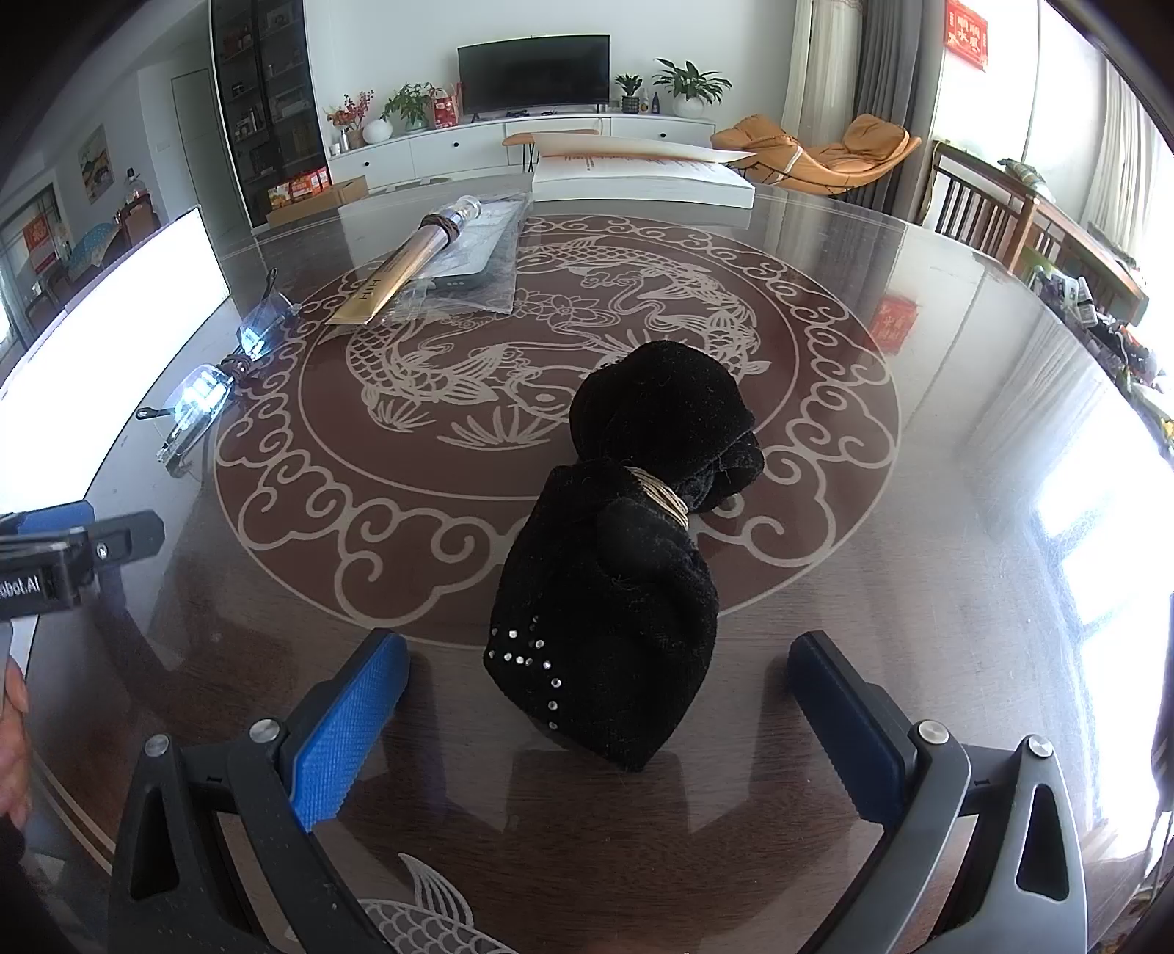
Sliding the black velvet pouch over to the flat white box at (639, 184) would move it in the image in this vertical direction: up.
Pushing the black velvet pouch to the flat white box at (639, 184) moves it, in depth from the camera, farther
